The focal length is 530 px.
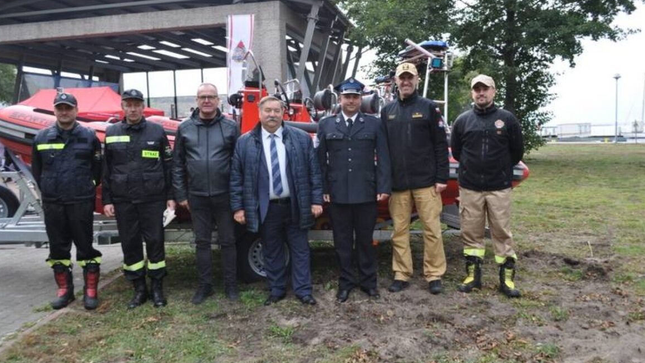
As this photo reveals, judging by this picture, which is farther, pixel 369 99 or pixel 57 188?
pixel 369 99

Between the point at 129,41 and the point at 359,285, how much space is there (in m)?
21.2

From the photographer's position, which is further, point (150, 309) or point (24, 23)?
point (24, 23)

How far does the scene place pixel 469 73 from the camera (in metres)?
20.8

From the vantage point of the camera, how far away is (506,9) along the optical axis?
1929 centimetres

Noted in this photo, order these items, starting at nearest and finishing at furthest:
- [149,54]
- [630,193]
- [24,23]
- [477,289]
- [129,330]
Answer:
[129,330] < [477,289] < [630,193] < [24,23] < [149,54]

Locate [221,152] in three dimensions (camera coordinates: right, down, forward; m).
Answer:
(-0.85, -0.25, 4.51)

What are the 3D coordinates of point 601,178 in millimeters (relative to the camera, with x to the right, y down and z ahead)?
(7728, -85, 14755)

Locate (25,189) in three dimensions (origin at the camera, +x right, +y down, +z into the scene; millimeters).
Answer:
(-3091, 84, 5543)

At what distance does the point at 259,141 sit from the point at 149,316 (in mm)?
1714

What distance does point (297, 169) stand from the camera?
4.47 metres

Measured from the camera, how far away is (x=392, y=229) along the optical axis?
554 centimetres

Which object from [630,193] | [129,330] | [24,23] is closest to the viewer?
[129,330]

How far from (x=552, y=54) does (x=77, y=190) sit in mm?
17475

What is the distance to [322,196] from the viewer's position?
14.9 feet

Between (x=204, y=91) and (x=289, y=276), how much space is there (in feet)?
6.33

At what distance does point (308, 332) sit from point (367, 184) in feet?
4.29

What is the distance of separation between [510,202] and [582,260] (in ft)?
5.80

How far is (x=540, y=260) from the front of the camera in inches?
232

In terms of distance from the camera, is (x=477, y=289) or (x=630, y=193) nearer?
(x=477, y=289)

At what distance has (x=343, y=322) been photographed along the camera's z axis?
411 cm

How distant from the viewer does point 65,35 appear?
1854 centimetres

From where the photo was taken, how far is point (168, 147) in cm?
464
